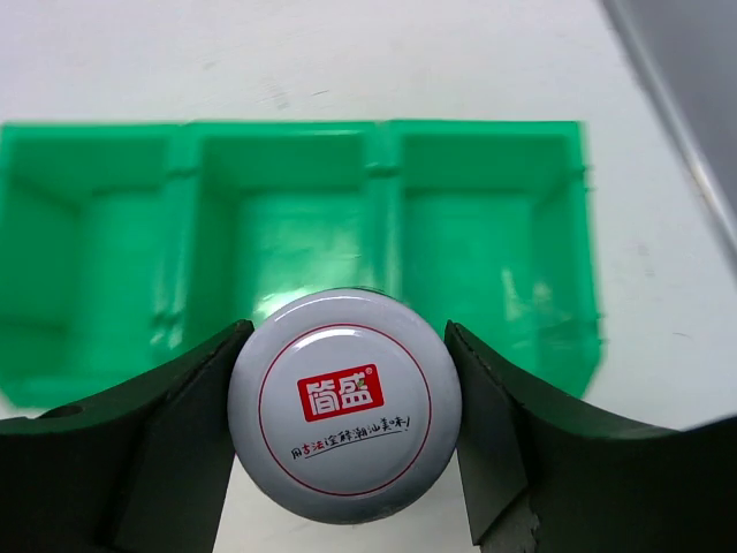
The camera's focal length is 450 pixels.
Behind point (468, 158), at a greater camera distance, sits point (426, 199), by 1.9 inches.
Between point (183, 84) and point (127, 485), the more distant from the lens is point (183, 84).
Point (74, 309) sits 13.0 inches from the camera.
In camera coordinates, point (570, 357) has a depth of 10.1 inches.
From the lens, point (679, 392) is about 12.2 inches away.
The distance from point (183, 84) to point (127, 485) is 14.7 inches.
